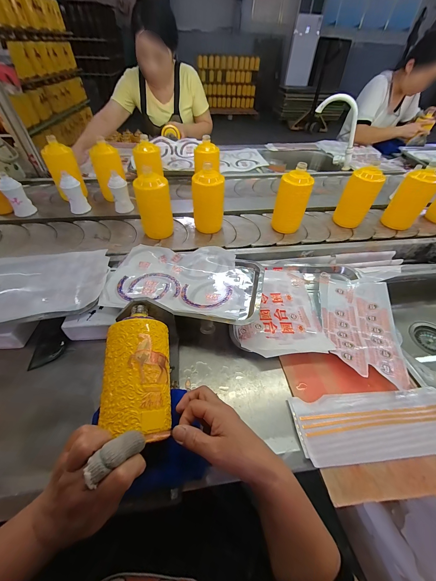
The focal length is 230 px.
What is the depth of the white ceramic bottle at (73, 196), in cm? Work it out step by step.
Opposite edges: (63, 172), (83, 214)
Physical span ≈ 14.6 cm
Span in the image = √((83 - 63)² + (214 - 172)²) = 47 px
Distance from the camera = focal length · physical span / span in the image = 230 · 14.6 / 47 = 71.4 cm
